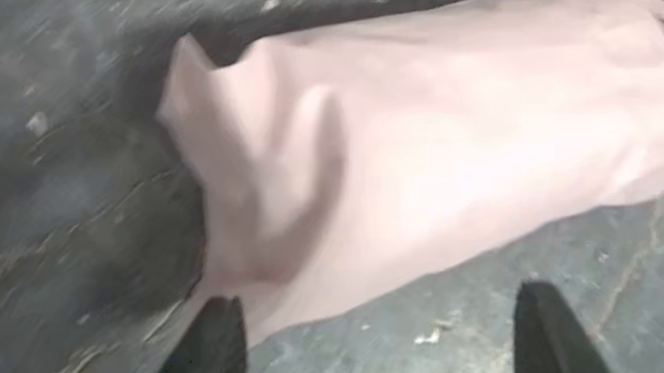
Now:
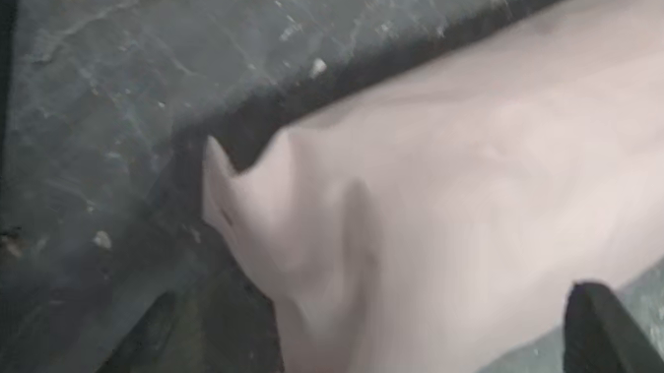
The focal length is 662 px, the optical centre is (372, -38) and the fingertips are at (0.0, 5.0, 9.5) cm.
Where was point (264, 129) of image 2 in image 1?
[227, 40]
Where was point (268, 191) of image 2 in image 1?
[245, 87]
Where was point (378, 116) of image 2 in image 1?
[348, 44]
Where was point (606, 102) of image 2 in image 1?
[537, 72]
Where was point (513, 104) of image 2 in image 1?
[465, 56]
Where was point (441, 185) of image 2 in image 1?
[402, 112]
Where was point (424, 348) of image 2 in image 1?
[369, 251]
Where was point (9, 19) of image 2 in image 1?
out of view
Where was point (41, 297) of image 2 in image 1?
out of view
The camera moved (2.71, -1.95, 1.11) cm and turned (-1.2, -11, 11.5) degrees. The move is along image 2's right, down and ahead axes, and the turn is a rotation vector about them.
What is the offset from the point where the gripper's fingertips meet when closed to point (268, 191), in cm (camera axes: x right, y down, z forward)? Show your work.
Match in image 1: (245, 87)
Lens distortion: small
Without the rotation = (245, 87) rotated by (1.2, 11, -11.5) degrees = (398, 81)
Disparity in x = 398 − 268 = 130 px
Pixels from centre = 398 − 372 = 26 px
Depth = (focal length × move right − pixels from centre × move ahead) / disparity = (662 × 2.71 − 26 × 1.11) / 130 = (1794.02 − 28.86) / 130 = 1765.16 / 130 = 13.6 cm
Right of the camera ≈ -2.1 cm
Down from the camera ≈ 4.4 cm
From the fingertips = (right, down, depth) − fingertips = (-2.1, 4.4, 13.6) − (0.0, 5.0, 9.5) = (-2.1, -0.6, 4.1) cm
Would the fingertips close on that exact spot? no
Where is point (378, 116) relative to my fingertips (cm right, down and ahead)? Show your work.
Match in image 1: (348, 44)
Lens distortion: small
Without the rotation = (348, 44) rotated by (1.2, 11, -11.5) degrees = (491, 21)
Disparity in x = 491 − 378 = 113 px
Pixels from centre = 491 − 372 = 119 px
Depth = (focal length × move right − pixels from centre × move ahead) / disparity = (662 × 2.71 − 119 × 1.11) / 113 = (1794.02 − 132.09) / 113 = 1661.93 / 113 = 14.7 cm
Right of the camera ≈ 0.1 cm
Down from the camera ≈ 3.2 cm
From the fingertips = (right, down, depth) − fingertips = (0.1, 3.2, 14.7) − (0.0, 5.0, 9.5) = (0.1, -1.8, 5.2) cm
Would the fingertips close on that exact spot? no
